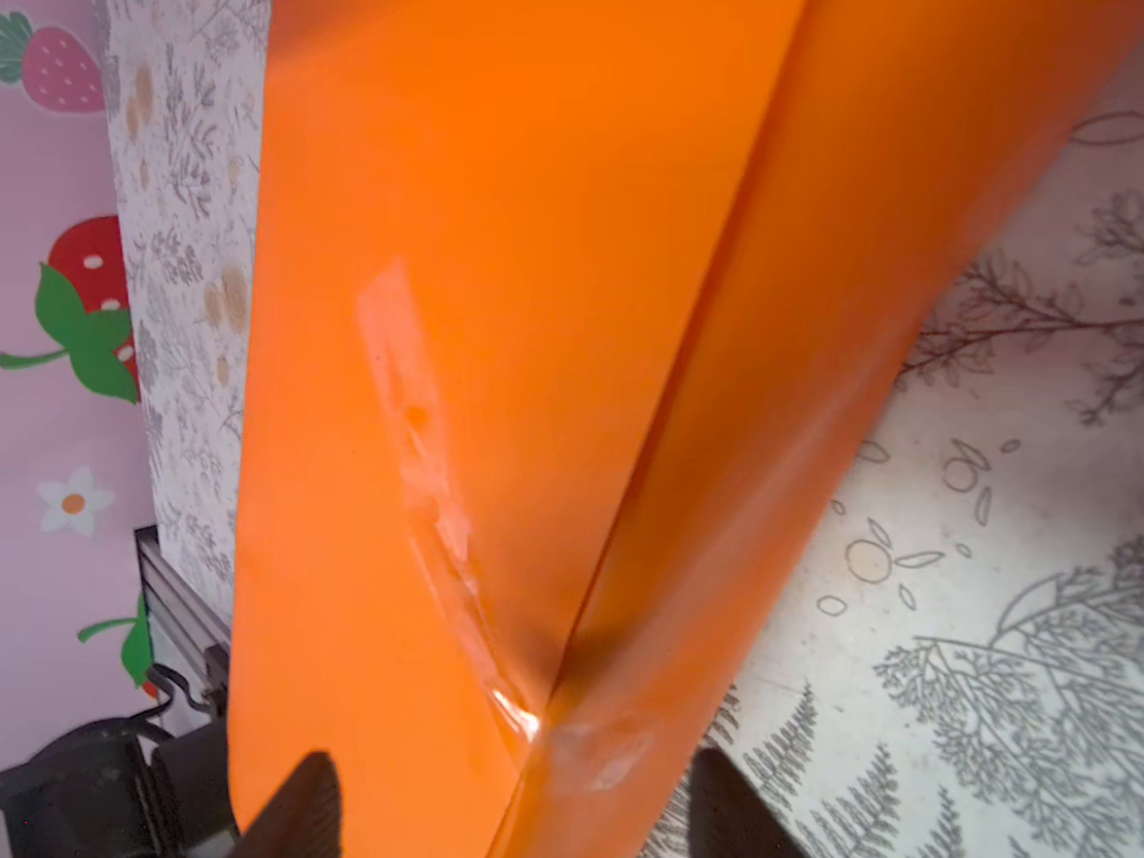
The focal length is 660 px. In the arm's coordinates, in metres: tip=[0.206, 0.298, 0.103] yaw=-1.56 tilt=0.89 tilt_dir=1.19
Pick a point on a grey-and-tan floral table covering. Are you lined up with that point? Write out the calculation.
Grey-and-tan floral table covering: at (1093, 714)
Where the gripper would land, going straight down: (607, 727)
Gap right in the image ≈ 0.054 m
Gap up in the image ≈ -0.003 m
Image right, in the arm's axes = (cos(yaw), sin(yaw)) = (cos(-1.56), sin(-1.56)) = (0.011, -1.000)
Image up, in the arm's axes = (-sin(yaw), cos(yaw)) = (1.000, 0.011)
Move = gap right × image right + gap up × image up = 0.054 × (0.011, -1.000) + (-0.003) × (1.000, 0.011) = (-0.002, -0.054) m
Goal = tip + move = (0.206, 0.298) + (-0.002, -0.054) = (0.204, 0.244) m
Distance to move = √((-0.002)² + (-0.054)²) = 0.054 m
Lined up (within 0.02 m)? 0.054 ≥ 0.02, so no
